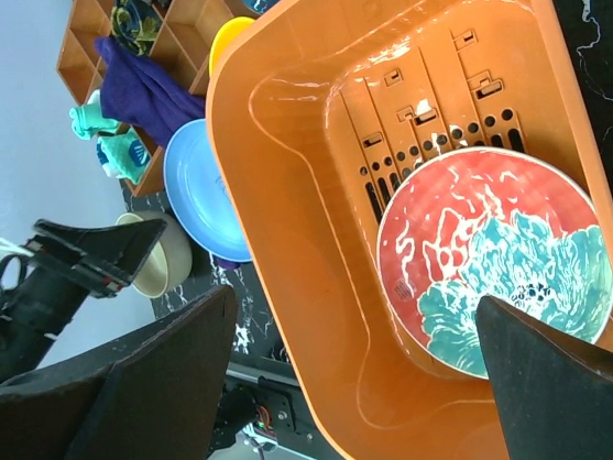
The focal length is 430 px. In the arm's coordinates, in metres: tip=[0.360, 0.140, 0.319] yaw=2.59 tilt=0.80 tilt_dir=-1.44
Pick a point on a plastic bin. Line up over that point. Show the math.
Plastic bin: at (365, 76)
Where the gripper would land: (527, 195)
Error right in the picture ≈ -0.169 m
Error up in the picture ≈ 0.104 m
Picture right, in the arm's axes = (cos(yaw), sin(yaw)) = (cos(2.59), sin(2.59)) = (-0.852, 0.524)
Picture up, in the arm's axes = (-sin(yaw), cos(yaw)) = (-0.524, -0.852)
Move = error right × picture right + error up × picture up = -0.169 × (-0.852, 0.524) + 0.104 × (-0.524, -0.852) = (0.089, -0.177) m
New position = tip + move = (0.360, 0.140) + (0.089, -0.177) = (0.449, -0.037) m
Length of the move = √(0.089² + (-0.177)²) = 0.198 m
Lined up to begin with (within 0.02 m)? 0.198 ≥ 0.02, so no
